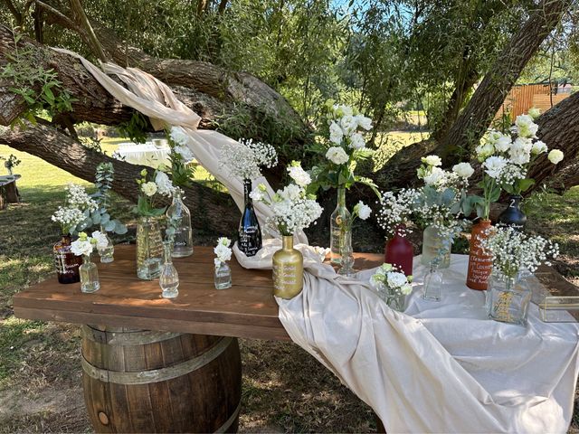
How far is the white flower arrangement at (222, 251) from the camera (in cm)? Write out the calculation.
Endpoints: (222, 236), (223, 263)
Actual size ≈ 11.0 cm
Size in pixels = √((223 − 222)² + (263 − 236)²) = 27 px
Focal length ≈ 420 px
Distance = focal length × actual size ÷ size in pixels = 420 × 11.0 ÷ 27 = 171.1 cm
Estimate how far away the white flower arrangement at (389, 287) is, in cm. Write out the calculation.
Endpoints: (372, 274), (407, 296)
Actual size ≈ 15.7 cm
Size in pixels = √((407 − 372)² + (296 − 274)²) = 41 px
Distance = focal length × actual size ÷ size in pixels = 420 × 15.7 ÷ 41 = 160.8 cm
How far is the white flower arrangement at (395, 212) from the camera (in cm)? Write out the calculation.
Endpoints: (402, 188), (402, 236)
Actual size ≈ 20.5 cm
Size in pixels = 236 − 188 = 48 px
Distance = focal length × actual size ÷ size in pixels = 420 × 20.5 ÷ 48 = 179.4 cm
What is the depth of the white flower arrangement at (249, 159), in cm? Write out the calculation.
Endpoints: (220, 159), (278, 159)
Actual size ≈ 27.9 cm
Size in pixels = 278 − 220 = 58 px
Distance = focal length × actual size ÷ size in pixels = 420 × 27.9 ÷ 58 = 202.0 cm
